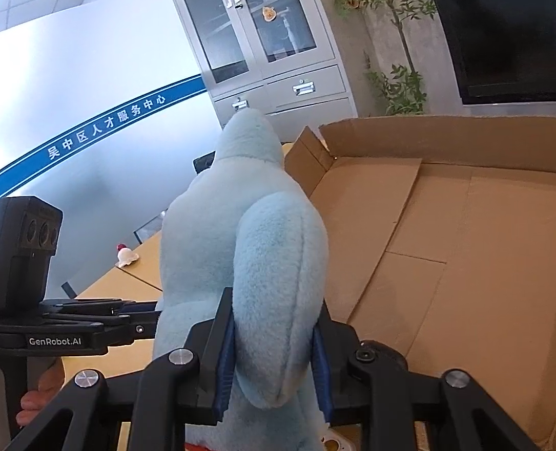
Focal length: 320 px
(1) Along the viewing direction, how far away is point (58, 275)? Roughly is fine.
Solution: 1.26 m
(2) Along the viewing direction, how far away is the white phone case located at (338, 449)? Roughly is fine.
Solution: 0.23 m
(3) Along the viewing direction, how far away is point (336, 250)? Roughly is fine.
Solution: 0.43 m
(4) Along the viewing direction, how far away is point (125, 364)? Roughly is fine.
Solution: 0.42 m
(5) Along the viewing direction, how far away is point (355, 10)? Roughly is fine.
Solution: 1.17 m
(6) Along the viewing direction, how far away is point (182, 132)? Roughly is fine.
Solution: 1.60 m
